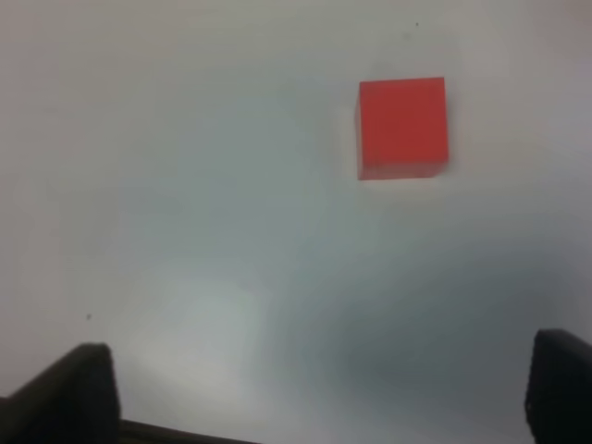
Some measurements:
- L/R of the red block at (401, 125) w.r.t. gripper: right
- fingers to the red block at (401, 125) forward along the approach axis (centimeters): 16.3
